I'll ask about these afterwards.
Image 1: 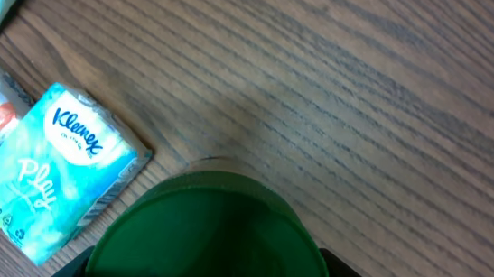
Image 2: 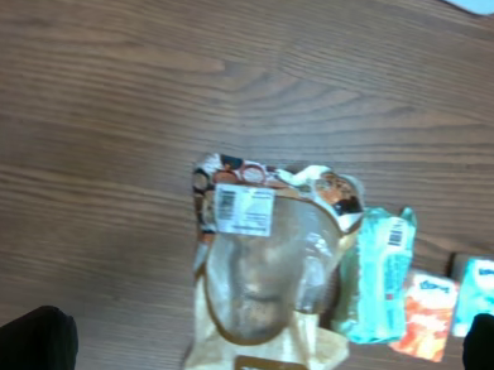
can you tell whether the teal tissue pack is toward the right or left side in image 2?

Right

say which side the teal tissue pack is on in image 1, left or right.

Left

